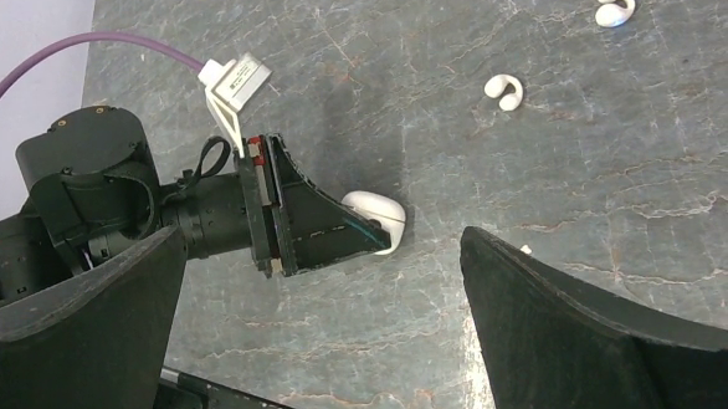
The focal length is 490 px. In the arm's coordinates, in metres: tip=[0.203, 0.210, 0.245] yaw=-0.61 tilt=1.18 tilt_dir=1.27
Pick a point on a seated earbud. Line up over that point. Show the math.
Seated earbud: at (610, 15)
Spot straight below the gripper: (526, 256)
Offset right in the picture ~ 0.070 m
Offset up in the picture ~ 0.154 m
Picture right, in the arm's axes = (cos(yaw), sin(yaw)) = (cos(-0.61), sin(-0.61)) = (0.820, -0.573)
Picture up, in the arm's axes = (-sin(yaw), cos(yaw)) = (0.573, 0.820)
Move = offset right * picture right + offset up * picture up = 0.070 * (0.820, -0.573) + 0.154 * (0.573, 0.820) = (0.146, 0.086) m
Target = tip + move = (0.203, 0.210) + (0.146, 0.086) = (0.349, 0.296) m
Length of the move = sqrt(0.146**2 + 0.086**2) = 0.169 m
Already lined up (within 0.02 m)? 0.169 >= 0.02, so no
